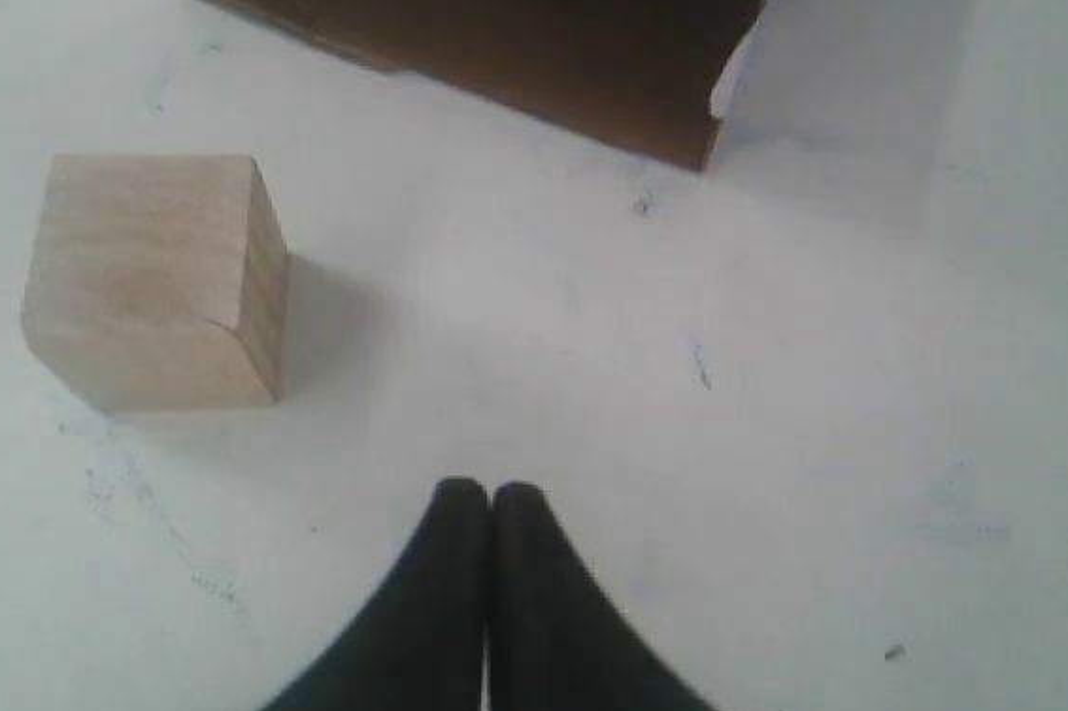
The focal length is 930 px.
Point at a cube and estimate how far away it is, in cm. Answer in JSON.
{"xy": [155, 306], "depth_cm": 25.1}
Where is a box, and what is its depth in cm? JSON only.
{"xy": [612, 44], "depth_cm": 36.4}
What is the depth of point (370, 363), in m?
0.32
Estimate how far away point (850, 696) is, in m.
0.27
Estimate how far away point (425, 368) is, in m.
0.32
